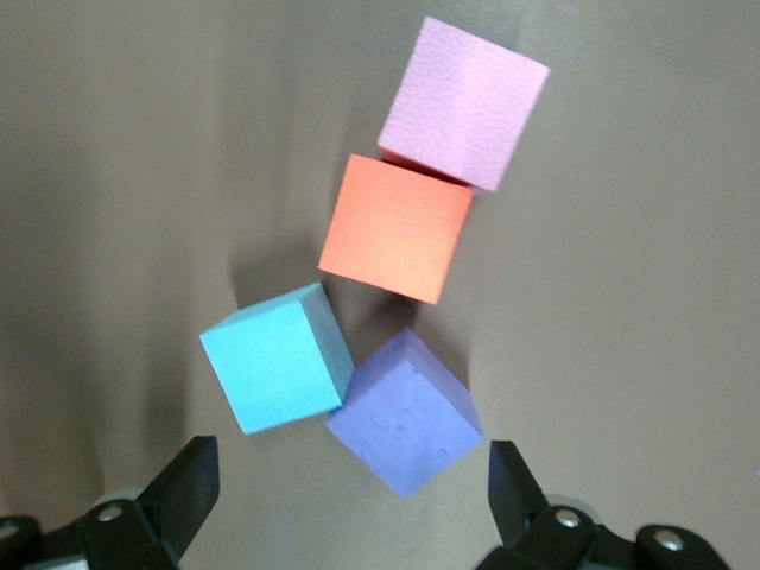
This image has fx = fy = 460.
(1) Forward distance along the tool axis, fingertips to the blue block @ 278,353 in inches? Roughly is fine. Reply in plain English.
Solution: Close to 3 inches.
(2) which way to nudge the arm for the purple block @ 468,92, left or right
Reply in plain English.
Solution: right
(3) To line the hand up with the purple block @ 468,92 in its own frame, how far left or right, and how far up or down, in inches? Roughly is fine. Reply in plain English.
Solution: Move the gripper 2 inches to the right and 6 inches up.
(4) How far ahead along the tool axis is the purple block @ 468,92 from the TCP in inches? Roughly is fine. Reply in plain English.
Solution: Roughly 2 inches.
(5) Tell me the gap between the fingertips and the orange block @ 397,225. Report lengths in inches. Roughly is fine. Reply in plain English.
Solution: The orange block @ 397,225 is 4 inches away.
